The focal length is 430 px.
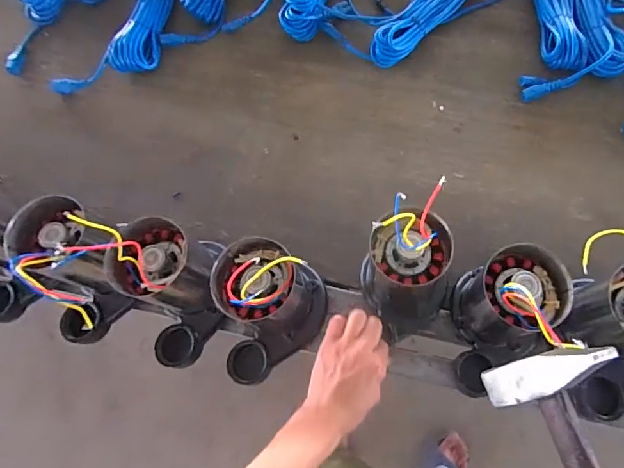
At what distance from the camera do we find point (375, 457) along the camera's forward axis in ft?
4.33

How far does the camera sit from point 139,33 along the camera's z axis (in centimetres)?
79.8

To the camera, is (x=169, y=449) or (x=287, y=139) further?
(x=169, y=449)

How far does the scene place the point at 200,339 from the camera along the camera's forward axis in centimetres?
62.7

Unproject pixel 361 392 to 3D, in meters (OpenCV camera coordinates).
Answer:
(0.058, 0.175, 0.499)

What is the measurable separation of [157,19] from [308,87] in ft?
1.09

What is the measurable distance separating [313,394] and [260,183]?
0.34 m

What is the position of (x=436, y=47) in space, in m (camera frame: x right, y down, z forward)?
(0.229, -0.344, 0.750)

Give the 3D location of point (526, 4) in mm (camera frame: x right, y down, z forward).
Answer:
(400, -428, 734)

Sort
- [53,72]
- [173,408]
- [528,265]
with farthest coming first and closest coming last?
[173,408]
[53,72]
[528,265]

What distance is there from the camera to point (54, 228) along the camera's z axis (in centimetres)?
55.4

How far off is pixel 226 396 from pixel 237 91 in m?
1.24

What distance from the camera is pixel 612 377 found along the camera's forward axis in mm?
519

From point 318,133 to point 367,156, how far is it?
9.4 centimetres

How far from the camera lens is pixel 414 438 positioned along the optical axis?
1306 millimetres

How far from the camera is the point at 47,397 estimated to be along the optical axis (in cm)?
161.1

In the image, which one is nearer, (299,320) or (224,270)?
(224,270)

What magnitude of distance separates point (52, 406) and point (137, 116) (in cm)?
131.7

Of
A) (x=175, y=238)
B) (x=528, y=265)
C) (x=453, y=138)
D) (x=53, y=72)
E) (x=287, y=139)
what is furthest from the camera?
(x=53, y=72)

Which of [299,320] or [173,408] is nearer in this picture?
[299,320]

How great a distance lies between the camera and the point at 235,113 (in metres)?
0.76

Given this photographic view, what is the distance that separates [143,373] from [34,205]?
3.965ft

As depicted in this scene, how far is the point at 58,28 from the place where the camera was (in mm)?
896
